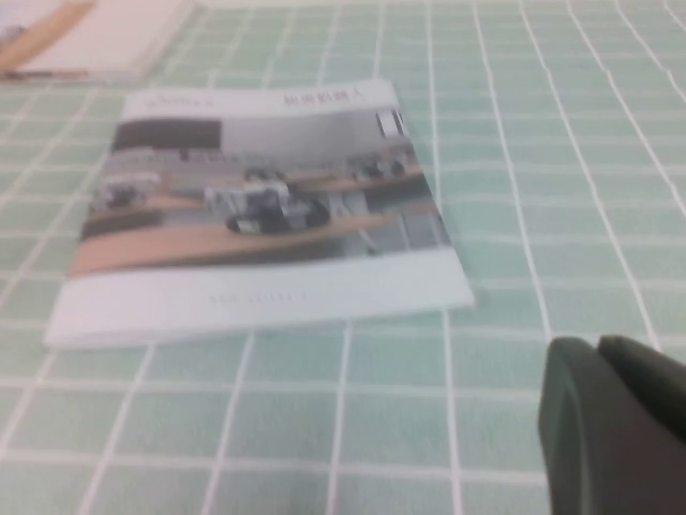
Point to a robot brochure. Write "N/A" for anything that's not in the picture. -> column 258, row 220
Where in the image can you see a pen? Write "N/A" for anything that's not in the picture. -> N/A
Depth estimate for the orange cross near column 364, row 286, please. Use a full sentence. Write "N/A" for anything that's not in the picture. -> N/A
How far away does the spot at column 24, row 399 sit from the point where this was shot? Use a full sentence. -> The picture puts the spot at column 24, row 399 at a depth of 29 cm.
